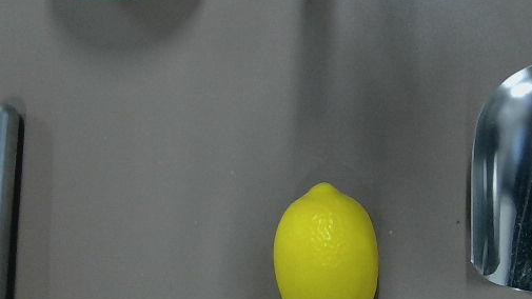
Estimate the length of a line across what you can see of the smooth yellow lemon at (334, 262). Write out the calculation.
True size ≈ 6.2 cm
Opposite edges: (274, 262), (377, 262)
Size in the image = 377 - 274 = 103 px
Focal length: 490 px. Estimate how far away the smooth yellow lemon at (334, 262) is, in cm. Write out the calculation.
Distance = focal length · true size / size in the image = 490 · 6.2 / 103 = 29.5 cm
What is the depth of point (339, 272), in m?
0.275
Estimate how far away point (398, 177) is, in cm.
34.0
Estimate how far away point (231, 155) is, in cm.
35.7
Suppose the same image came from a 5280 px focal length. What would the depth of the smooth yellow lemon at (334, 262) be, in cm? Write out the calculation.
Distance = focal length · true size / size in the image = 5280 · 6.2 / 103 = 317.8 cm
